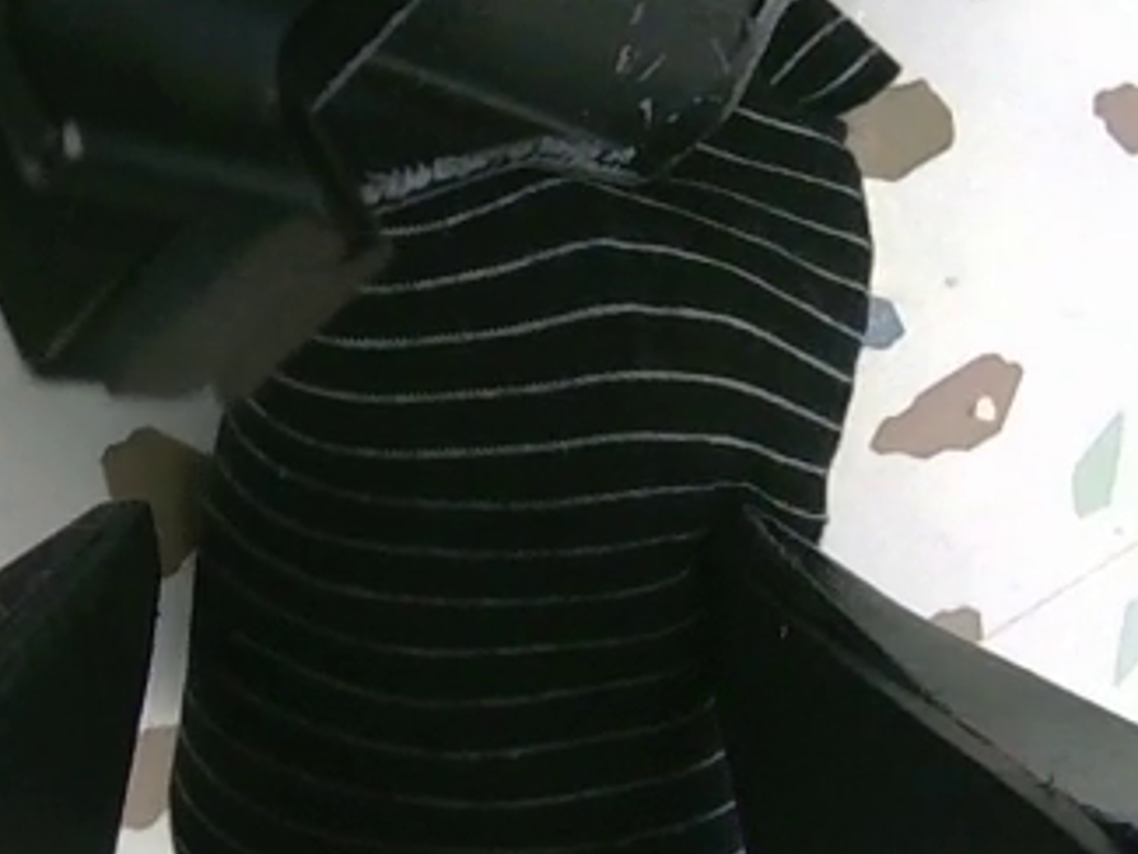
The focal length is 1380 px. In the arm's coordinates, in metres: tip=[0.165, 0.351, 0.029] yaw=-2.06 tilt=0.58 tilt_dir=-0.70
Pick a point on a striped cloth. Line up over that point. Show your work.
Striped cloth: at (449, 757)
Spot straight below the gripper: (421, 533)
Offset right in the picture ≈ -0.001 m
Offset up in the picture ≈ -0.014 m
Picture right, in the arm's axes = (cos(yaw), sin(yaw)) = (cos(-2.06), sin(-2.06)) = (-0.470, -0.883)
Picture up, in the arm's axes = (-sin(yaw), cos(yaw)) = (0.883, -0.470)
Move = offset right × picture right + offset up × picture up = -0.001 × (-0.470, -0.883) + (-0.014) × (0.883, -0.470) = (-0.012, 0.007) m
Goal = tip + move = (0.165, 0.351) + (-0.012, 0.007) = (0.153, 0.358) m
Distance to move = √((-0.012)² + 0.007²) = 0.014 m
Lined up already (within 0.02 m)? 0.014 < 0.02, so yes
